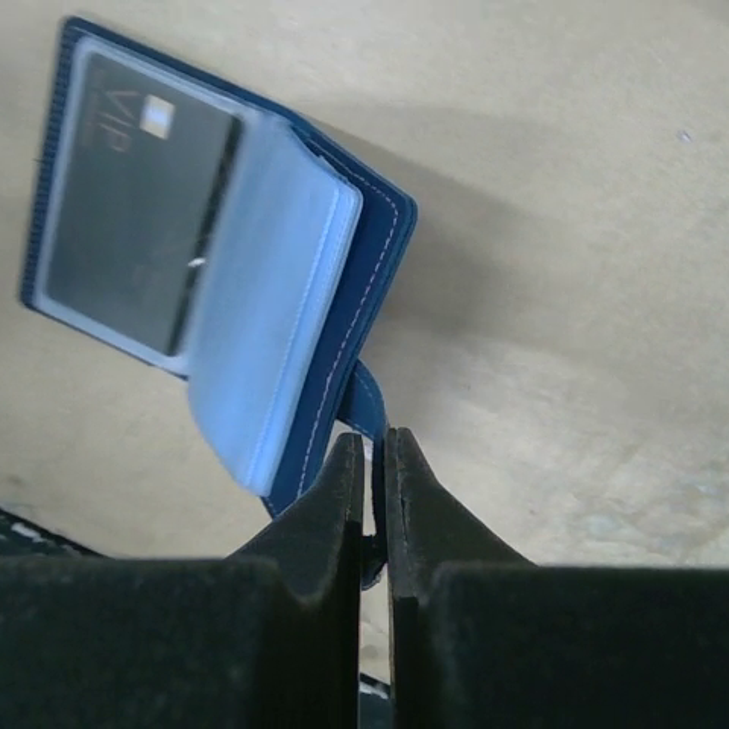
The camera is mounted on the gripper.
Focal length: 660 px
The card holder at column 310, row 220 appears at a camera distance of 6.3 in.
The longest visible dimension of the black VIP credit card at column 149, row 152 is 3.5 in.
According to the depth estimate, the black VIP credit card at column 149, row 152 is 8.5 in from the camera.
